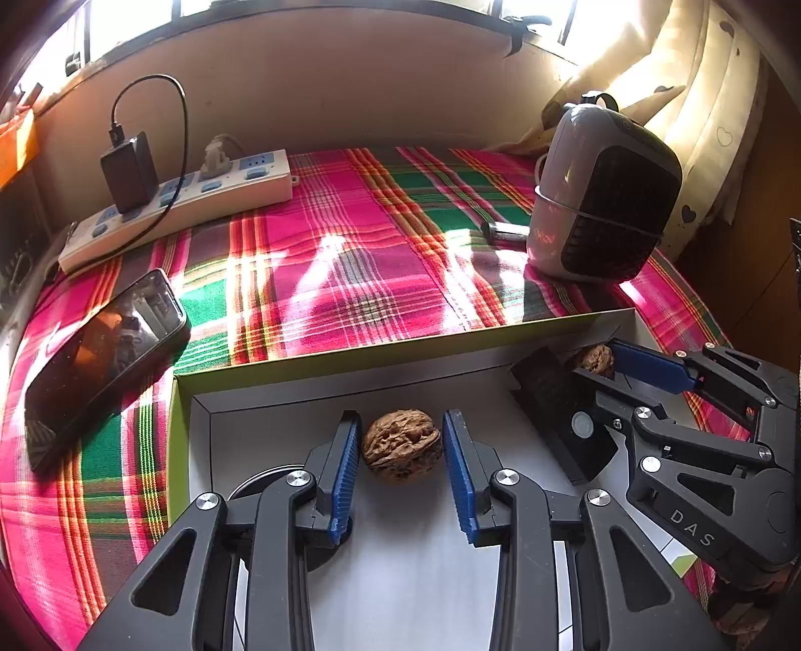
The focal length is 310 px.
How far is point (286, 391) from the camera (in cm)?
12.0
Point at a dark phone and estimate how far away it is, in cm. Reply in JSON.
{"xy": [143, 326], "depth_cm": 13.2}
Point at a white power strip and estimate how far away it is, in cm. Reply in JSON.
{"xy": [260, 179], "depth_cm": 20.8}
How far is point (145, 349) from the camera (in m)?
0.125
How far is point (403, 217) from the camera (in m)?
0.235
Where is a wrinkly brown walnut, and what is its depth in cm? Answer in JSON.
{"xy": [401, 446], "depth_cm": 10.4}
